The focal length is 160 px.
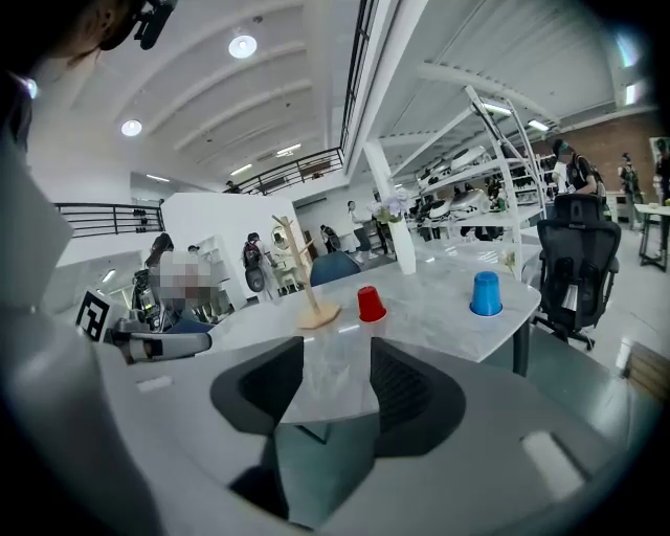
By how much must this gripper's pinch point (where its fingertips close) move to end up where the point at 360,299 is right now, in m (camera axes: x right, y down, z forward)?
(0.072, 0.046, 0.290)

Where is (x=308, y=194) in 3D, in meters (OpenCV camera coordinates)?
(-0.851, -2.124, 4.747)

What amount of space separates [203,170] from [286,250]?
6.714m

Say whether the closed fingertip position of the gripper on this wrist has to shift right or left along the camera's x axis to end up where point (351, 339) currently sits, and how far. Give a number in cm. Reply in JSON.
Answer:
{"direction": "right", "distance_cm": 4.5}

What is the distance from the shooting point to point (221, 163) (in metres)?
5.845

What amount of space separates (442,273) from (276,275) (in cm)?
343.8

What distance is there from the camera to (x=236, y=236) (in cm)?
343.2

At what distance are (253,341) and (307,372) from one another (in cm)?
28.0

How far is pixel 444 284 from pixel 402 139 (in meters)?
3.825

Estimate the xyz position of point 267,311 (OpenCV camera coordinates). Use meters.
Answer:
(-0.324, 0.241, 0.704)

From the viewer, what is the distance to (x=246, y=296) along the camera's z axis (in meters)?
3.824

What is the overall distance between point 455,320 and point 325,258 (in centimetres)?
119.7

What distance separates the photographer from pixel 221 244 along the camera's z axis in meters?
3.417

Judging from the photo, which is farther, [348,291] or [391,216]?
[348,291]

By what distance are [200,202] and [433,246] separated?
17.220 feet

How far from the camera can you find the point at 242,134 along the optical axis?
4.808m

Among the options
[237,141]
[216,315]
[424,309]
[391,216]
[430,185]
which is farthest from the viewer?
[237,141]

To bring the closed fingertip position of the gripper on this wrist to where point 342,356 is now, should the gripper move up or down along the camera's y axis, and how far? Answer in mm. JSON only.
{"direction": "down", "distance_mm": 147}

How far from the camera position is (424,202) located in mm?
2504

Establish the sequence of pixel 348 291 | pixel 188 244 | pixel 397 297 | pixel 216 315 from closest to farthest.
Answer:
pixel 397 297 → pixel 348 291 → pixel 216 315 → pixel 188 244

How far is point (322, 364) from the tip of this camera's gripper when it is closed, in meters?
0.249

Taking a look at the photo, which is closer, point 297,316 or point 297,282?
point 297,316

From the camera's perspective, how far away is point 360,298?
39.6cm

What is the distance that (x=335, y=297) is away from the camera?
0.621 metres

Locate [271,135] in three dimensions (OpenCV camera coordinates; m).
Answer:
(-2.791, -5.528, 5.594)

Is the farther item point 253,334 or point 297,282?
point 297,282

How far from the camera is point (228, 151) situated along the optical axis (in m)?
5.336
